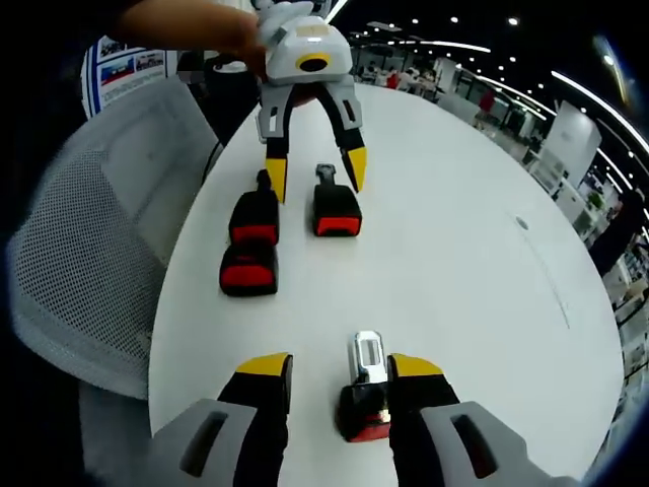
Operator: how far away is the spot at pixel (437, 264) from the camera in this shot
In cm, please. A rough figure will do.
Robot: 24 centimeters.
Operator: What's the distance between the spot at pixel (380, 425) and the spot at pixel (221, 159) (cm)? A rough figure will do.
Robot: 43 centimeters.
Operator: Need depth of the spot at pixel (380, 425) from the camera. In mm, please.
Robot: 105 millimeters.
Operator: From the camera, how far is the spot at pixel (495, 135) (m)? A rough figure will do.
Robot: 3.09 meters.
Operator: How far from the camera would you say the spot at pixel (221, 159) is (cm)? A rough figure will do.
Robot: 33 centimeters.
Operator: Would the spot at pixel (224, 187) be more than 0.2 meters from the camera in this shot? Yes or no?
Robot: Yes.
